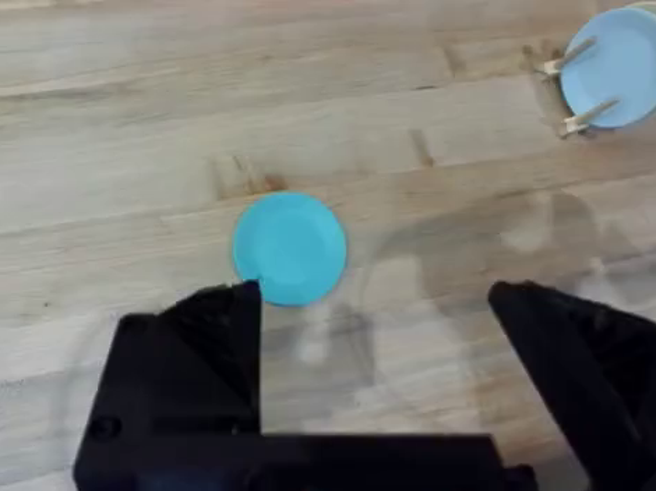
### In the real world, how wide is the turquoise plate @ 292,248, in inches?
4.5 in, roughly.

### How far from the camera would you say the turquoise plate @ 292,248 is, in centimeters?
Close to 51.2 cm.

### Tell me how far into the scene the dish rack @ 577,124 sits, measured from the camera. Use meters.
I'd say 0.556 m.

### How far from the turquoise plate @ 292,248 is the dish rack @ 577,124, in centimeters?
I get 34.5 cm.

